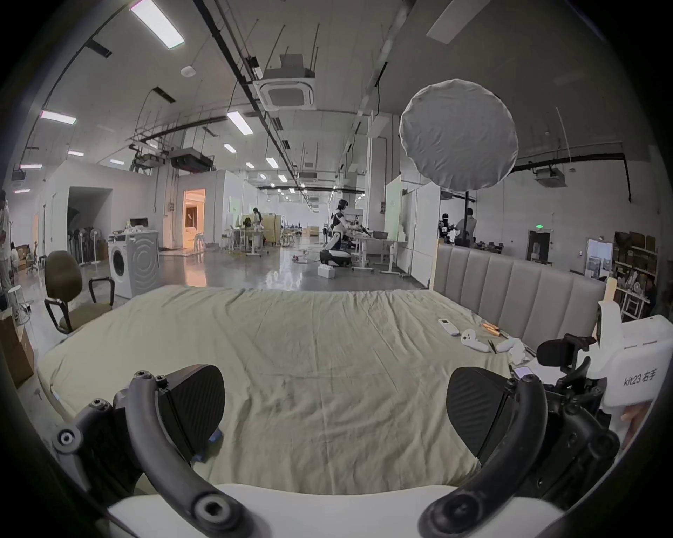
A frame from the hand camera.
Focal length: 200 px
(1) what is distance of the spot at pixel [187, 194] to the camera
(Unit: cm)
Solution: Around 587.2 cm.
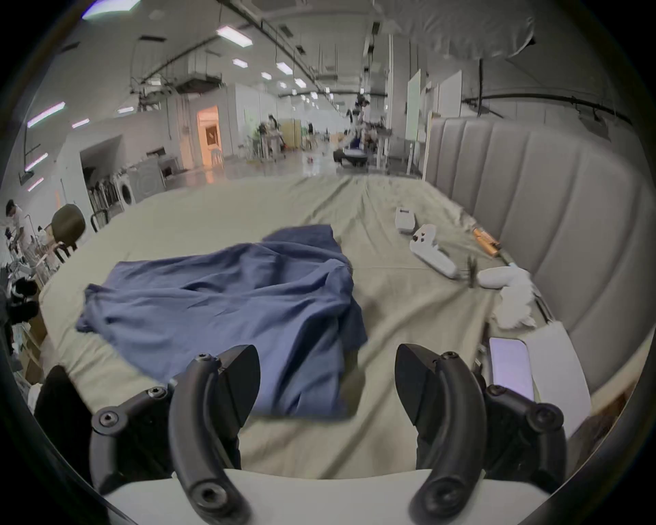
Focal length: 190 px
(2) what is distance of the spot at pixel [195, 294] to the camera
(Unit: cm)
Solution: Around 26.0 cm.
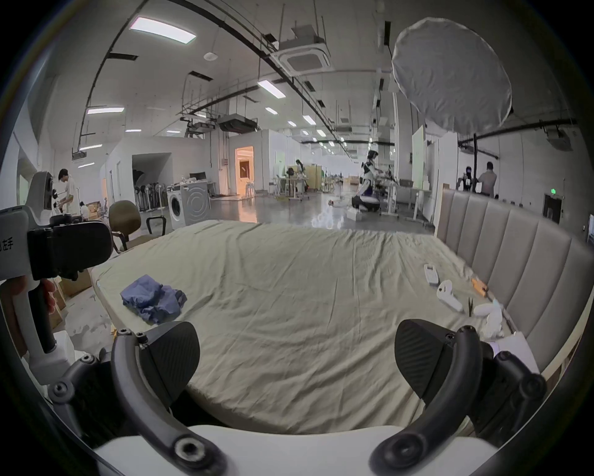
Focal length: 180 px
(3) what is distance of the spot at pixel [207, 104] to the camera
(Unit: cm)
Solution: Around 440.1 cm.
